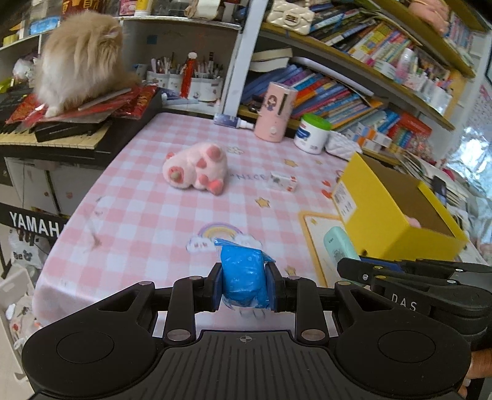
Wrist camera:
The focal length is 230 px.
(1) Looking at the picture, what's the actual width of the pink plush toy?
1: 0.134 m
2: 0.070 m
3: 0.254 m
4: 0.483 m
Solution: 2: 0.070 m
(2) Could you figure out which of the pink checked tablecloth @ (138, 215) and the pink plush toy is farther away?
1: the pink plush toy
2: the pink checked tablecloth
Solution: 1: the pink plush toy
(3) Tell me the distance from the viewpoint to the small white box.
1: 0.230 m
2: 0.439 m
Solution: 2: 0.439 m
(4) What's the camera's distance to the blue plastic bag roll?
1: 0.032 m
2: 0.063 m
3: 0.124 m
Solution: 3: 0.124 m
